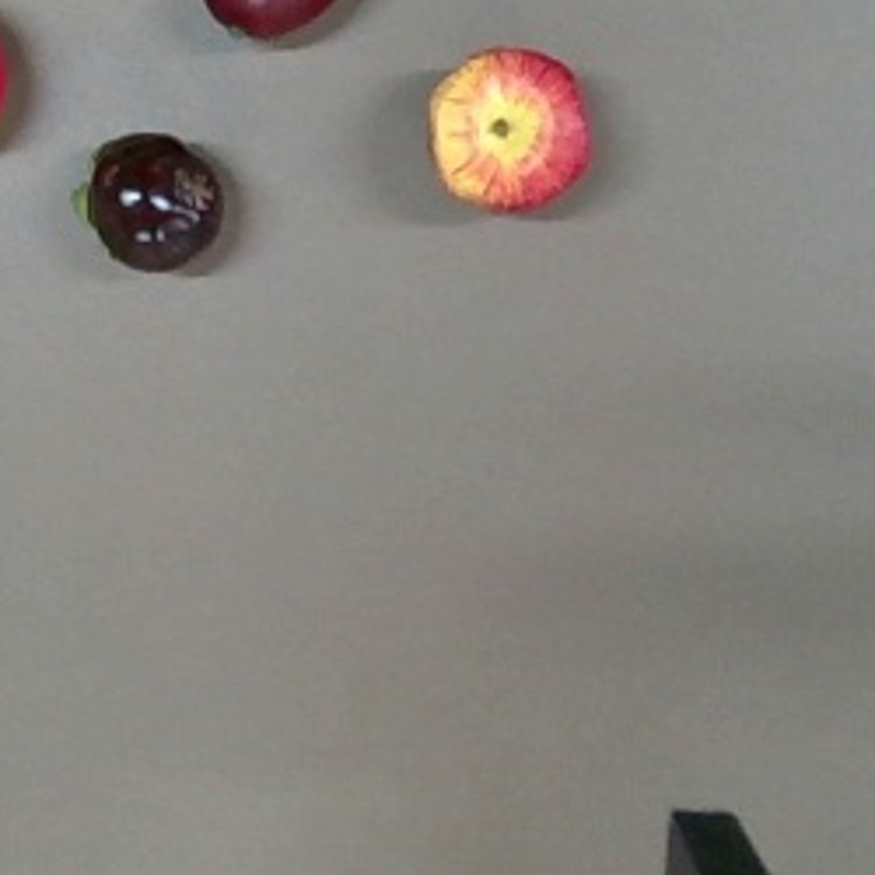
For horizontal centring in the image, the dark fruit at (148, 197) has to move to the right.
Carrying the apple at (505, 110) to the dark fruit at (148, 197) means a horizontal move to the left in the frame.
